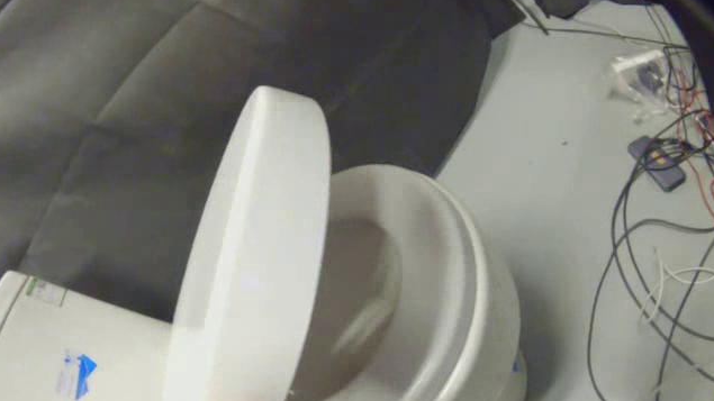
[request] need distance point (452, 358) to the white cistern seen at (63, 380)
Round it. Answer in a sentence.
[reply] I get 17 inches.
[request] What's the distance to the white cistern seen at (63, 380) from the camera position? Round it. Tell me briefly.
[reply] About 11 inches from the camera.
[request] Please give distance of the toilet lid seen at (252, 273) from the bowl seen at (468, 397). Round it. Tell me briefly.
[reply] 7 inches
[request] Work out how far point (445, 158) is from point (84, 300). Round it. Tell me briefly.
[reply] Straight line: 31 inches.
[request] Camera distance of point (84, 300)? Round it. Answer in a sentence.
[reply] It's about 16 inches away.
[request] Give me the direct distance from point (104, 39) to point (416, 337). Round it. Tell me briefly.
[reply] Around 27 inches.
